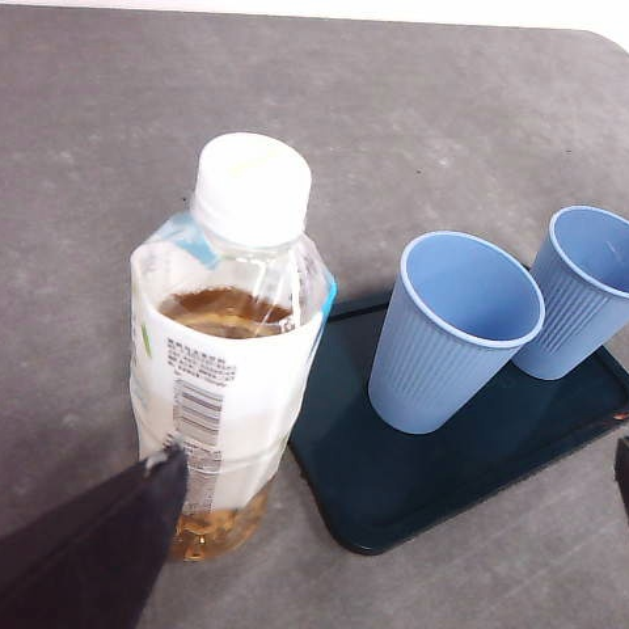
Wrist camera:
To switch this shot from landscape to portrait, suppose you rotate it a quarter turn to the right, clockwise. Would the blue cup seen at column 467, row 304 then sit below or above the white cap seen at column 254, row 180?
below
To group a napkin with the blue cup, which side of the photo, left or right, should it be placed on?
right
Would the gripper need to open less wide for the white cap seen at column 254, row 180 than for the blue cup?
yes
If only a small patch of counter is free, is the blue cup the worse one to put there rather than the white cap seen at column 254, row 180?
yes
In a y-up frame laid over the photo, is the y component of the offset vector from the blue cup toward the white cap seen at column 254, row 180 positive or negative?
positive
